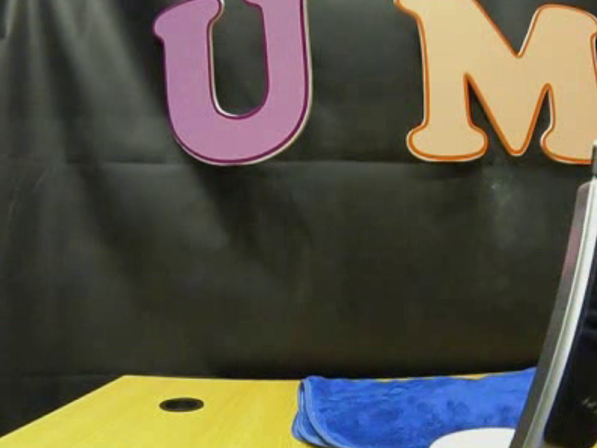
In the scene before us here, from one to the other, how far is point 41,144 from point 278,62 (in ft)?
1.228

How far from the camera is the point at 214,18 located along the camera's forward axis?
0.651 m

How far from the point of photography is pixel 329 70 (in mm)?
650

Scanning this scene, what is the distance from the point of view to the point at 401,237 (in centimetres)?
62.9

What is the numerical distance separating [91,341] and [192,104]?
41.5 cm

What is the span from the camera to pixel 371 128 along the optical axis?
63.4 cm

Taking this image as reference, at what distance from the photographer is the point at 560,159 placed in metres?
0.602

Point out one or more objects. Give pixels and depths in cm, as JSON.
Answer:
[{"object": "folded blue cloth", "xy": [394, 411], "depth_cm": 39.9}]

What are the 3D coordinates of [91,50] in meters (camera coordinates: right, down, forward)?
(-0.338, -0.327, 0.691)

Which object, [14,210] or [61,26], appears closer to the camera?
[14,210]

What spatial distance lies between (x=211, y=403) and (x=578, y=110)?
672 mm

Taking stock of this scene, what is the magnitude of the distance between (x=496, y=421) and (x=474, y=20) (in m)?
0.609

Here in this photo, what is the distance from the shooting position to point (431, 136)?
61.7 cm

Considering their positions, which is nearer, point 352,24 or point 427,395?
point 427,395

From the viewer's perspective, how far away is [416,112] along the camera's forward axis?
0.627 metres

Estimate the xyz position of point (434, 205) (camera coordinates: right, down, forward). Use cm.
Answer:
(18.0, -2.9, 62.1)

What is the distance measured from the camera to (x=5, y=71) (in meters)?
0.610
